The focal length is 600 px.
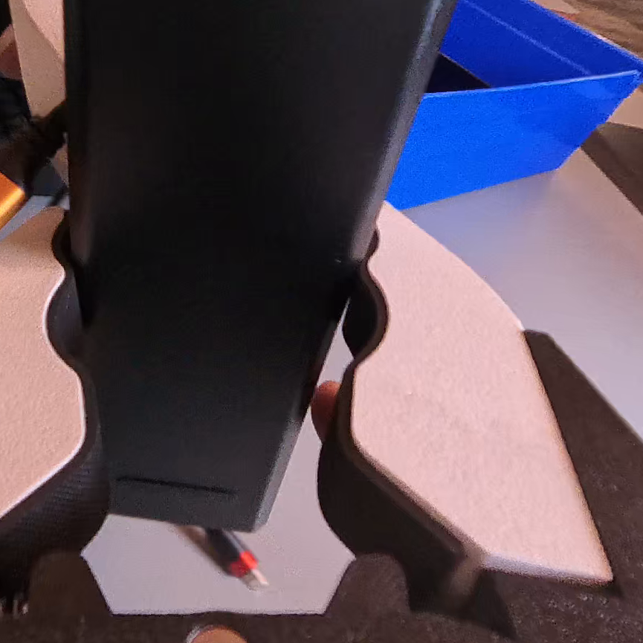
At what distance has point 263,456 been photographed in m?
0.129

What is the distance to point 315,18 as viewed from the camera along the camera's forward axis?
0.072m

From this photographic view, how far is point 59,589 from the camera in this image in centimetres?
5.8

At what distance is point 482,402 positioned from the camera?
3.37 inches

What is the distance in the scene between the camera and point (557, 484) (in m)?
0.077

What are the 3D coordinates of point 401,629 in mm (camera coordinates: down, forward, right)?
(26, 58, 6)

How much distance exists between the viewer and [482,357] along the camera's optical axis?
0.304 feet

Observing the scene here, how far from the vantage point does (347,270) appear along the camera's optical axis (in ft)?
0.334

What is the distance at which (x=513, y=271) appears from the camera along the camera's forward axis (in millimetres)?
423

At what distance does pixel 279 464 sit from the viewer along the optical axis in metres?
0.133
